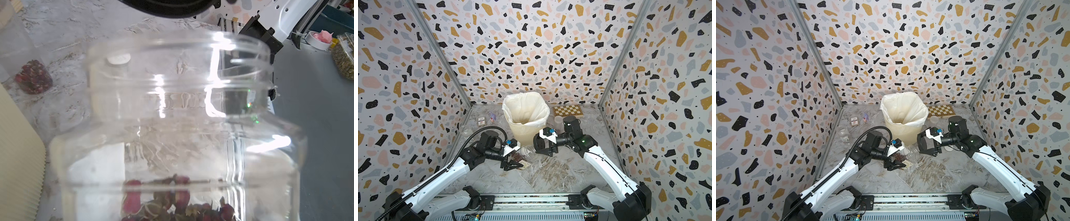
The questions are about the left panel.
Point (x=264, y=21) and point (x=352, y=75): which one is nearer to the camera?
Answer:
Point (x=264, y=21) is closer.
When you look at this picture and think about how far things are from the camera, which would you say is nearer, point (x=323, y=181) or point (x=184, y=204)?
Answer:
That's point (x=184, y=204).
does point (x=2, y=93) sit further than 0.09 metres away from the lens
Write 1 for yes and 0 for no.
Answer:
1
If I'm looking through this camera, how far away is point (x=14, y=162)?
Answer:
Around 0.201 metres.
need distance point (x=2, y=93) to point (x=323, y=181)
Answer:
Around 0.535 metres, point to point.
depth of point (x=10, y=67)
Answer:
0.300 metres.
